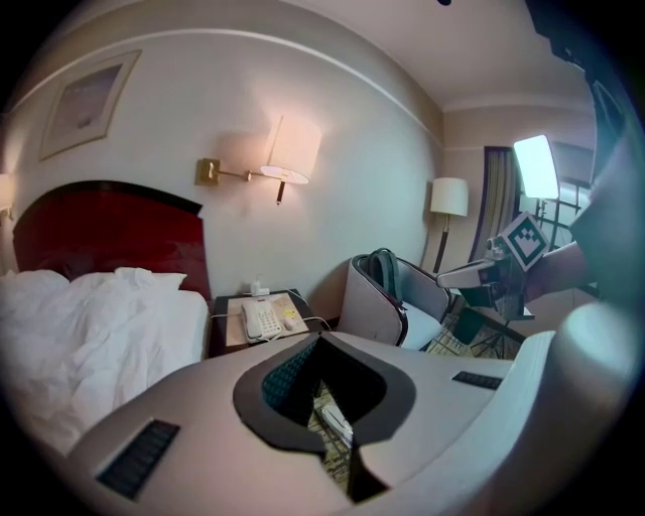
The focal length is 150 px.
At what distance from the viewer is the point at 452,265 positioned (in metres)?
1.574

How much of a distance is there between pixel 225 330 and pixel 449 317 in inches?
92.59

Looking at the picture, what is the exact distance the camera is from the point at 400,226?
4.677 ft

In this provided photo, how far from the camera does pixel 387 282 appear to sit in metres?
1.034

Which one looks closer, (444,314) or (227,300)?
(227,300)

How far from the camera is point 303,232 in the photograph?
964 millimetres

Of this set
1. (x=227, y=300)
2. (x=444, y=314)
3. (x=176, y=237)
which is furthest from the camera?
(x=444, y=314)

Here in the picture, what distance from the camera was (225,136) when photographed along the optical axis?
0.598 meters

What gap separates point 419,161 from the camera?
134.1 cm

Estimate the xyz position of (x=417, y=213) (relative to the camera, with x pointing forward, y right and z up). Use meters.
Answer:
(1.528, 1.124, 0.464)

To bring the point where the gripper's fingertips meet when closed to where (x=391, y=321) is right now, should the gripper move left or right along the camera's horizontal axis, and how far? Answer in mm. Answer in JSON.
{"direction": "right", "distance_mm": 361}

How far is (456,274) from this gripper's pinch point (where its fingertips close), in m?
0.228

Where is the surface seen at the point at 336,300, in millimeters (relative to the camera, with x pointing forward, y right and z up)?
(1283, 150, -407)

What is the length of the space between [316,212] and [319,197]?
3.92 inches

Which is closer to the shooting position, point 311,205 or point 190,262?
point 190,262

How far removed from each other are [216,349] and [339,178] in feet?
3.771

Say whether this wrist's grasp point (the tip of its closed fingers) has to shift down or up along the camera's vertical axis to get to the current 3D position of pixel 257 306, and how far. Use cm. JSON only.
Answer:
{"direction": "down", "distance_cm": 20.5}

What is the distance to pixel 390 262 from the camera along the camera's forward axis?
3.537 feet

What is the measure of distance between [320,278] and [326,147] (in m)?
0.911

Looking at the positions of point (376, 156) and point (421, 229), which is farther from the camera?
point (421, 229)

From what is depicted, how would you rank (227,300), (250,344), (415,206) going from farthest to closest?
(415,206)
(227,300)
(250,344)

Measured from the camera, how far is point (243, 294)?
2.831 feet

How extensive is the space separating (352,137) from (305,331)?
125.2cm

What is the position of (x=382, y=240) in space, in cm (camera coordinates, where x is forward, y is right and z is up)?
(134.4, 58.8, 12.6)

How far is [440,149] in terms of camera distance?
1.507 m

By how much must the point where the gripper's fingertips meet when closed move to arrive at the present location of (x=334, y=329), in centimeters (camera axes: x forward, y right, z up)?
(124.4, 13.7, -65.9)

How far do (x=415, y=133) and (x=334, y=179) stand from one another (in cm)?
124.5
